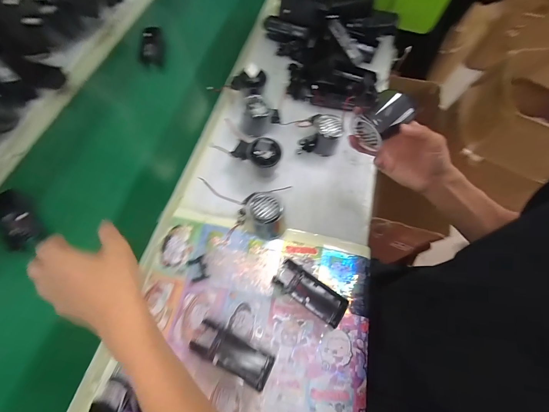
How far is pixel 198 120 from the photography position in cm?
154.6

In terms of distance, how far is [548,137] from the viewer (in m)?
0.83

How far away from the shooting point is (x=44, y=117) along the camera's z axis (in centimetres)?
51.4

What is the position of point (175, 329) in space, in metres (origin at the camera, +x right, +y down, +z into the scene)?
(-0.138, 0.173, 0.344)

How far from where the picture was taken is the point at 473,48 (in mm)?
1190

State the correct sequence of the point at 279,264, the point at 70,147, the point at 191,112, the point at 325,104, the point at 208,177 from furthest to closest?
the point at 191,112, the point at 70,147, the point at 325,104, the point at 208,177, the point at 279,264

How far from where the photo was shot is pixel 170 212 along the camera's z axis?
0.42 metres

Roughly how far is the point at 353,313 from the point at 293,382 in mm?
126

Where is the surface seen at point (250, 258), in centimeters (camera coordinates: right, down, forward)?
(-3.8, 8.3, 38.7)

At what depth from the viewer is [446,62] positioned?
3.951 feet

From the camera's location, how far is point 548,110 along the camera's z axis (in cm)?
101.3

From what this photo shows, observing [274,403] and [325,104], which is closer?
[274,403]

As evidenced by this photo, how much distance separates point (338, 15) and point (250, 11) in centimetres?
54.0

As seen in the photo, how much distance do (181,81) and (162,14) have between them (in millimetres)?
309

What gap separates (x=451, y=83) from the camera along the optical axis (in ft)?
4.41

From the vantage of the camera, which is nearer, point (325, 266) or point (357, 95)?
point (357, 95)

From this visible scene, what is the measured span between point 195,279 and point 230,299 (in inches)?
2.41

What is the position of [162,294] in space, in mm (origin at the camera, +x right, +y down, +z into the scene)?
(-165, 130, 363)

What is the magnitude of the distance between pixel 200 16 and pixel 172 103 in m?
0.49

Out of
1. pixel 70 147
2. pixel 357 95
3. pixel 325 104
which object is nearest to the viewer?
pixel 357 95

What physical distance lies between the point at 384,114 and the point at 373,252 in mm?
656

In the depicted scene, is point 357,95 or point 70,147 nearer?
point 357,95

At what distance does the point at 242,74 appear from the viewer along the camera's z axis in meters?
0.48
